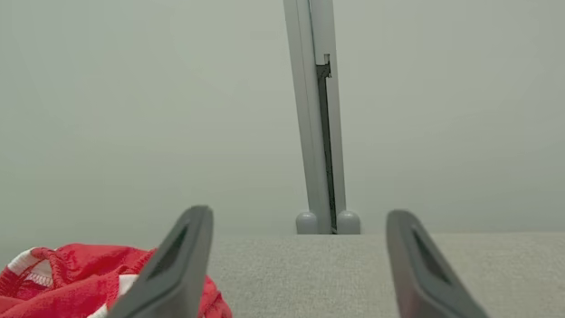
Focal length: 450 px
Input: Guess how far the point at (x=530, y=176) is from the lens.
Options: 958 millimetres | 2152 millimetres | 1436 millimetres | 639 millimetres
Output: 639 millimetres
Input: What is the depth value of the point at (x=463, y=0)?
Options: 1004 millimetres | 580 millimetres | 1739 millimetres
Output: 580 millimetres
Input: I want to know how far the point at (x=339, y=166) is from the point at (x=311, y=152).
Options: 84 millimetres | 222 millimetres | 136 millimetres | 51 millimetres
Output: 51 millimetres
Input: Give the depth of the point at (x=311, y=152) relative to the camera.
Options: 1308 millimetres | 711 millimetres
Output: 711 millimetres
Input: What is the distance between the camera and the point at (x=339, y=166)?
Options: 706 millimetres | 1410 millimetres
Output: 706 millimetres
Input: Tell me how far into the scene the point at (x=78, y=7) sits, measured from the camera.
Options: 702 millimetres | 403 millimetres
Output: 702 millimetres
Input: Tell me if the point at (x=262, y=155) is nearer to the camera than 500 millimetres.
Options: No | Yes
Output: No
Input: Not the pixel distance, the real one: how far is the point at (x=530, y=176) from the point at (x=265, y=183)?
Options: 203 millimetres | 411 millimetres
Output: 411 millimetres
